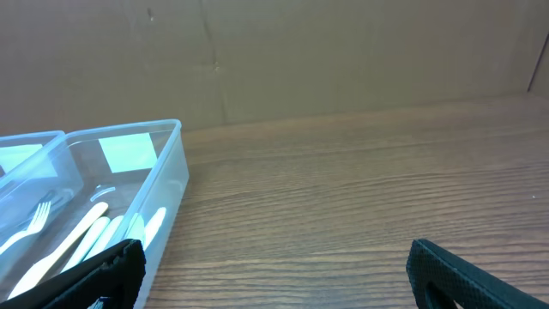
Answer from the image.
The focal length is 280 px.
(1) Please find the distance between the white knife at (31,278) and the gripper's fingertips. Answer in centimeters. Use a full sentence.
Solution: From the end effector fingertips to the white knife at (31,278) it is 35.7 cm.
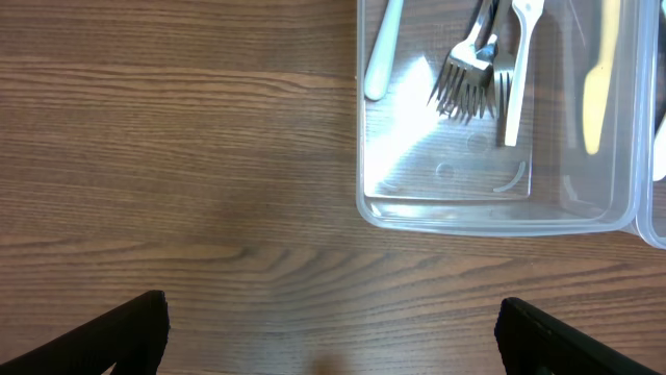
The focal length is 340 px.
(2) Please find the distance between the yellow plastic knife at (597,79) and the gripper's fingertips. Answer in centimeters. Use a full sentence.
Solution: From the end effector fingertips to the yellow plastic knife at (597,79) it is 34.7 cm.
